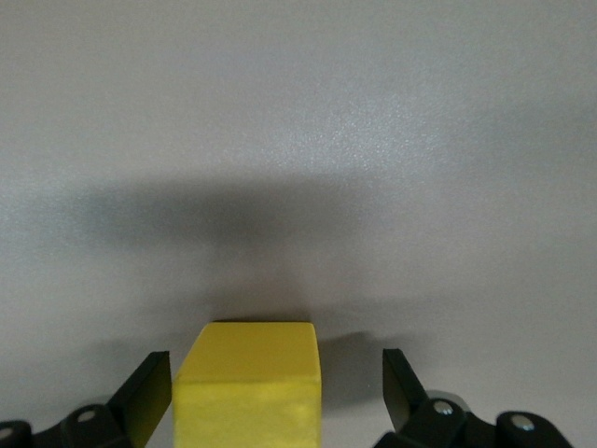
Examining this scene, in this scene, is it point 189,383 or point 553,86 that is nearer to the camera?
point 189,383

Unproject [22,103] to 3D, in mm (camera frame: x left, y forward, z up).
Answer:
(112, 144, 49)

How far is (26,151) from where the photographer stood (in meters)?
0.15

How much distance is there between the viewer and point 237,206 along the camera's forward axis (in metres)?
0.15

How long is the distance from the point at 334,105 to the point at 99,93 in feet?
0.31

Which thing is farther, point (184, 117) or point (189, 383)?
point (184, 117)

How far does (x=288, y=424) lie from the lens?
0.12 m

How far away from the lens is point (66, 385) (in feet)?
0.52

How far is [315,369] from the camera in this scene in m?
0.12

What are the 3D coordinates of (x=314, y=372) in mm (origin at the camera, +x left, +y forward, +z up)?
(-5, 121, -50)

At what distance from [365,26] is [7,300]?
0.620ft

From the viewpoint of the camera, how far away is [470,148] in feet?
0.49

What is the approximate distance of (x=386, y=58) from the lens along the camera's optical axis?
0.476 feet

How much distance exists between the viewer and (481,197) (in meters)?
0.15

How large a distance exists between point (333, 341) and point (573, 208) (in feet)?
0.39

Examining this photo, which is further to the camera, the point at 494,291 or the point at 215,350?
the point at 494,291

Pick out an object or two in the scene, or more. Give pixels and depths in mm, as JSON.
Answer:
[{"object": "block", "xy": [250, 383], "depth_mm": 118}]

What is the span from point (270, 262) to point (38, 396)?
120 mm
